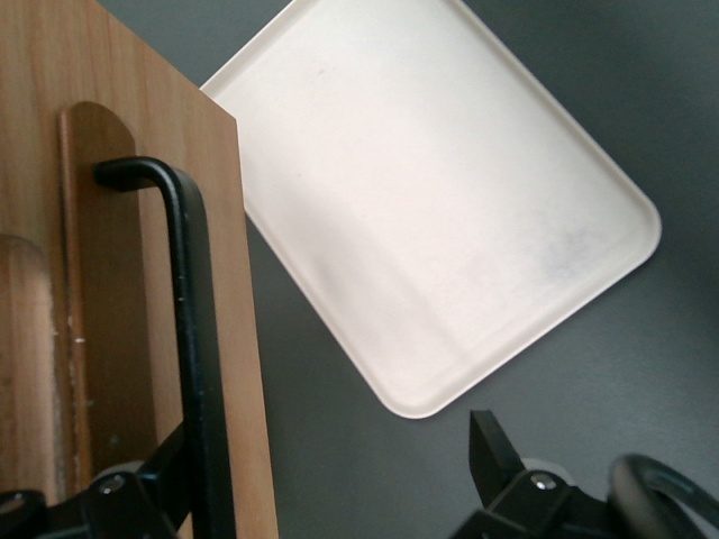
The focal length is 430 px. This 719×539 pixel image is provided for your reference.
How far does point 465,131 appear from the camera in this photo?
379mm

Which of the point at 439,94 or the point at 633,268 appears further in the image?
the point at 439,94

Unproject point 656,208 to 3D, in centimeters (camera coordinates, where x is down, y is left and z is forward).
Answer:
(-5.0, -23.4, 34.4)

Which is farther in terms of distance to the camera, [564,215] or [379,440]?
[379,440]

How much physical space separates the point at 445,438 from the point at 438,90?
30.7 cm

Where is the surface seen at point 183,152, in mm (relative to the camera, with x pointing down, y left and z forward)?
(-56, 85, 203)

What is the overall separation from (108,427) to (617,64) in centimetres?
42.6

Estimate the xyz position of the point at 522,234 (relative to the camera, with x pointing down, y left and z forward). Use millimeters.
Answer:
(-30, -134, 365)

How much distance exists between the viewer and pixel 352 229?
39.8 cm

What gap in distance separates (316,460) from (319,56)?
1.250 ft

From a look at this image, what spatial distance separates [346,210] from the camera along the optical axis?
0.400m

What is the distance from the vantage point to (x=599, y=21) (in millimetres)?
360

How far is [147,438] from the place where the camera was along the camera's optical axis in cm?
14.7

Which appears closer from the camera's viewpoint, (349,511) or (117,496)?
(117,496)

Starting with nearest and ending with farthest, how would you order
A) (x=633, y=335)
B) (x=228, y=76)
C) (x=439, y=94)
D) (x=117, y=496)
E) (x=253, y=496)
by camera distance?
(x=117, y=496)
(x=253, y=496)
(x=633, y=335)
(x=439, y=94)
(x=228, y=76)

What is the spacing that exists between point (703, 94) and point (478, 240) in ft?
0.684

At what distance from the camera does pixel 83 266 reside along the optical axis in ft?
0.443

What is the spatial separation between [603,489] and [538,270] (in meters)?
0.183

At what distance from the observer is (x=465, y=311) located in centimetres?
37.2

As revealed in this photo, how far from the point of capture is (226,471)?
0.423 ft

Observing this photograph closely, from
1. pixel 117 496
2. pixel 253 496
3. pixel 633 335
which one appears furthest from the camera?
pixel 633 335

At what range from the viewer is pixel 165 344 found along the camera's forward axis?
16.5cm

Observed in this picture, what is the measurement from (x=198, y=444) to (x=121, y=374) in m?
0.040
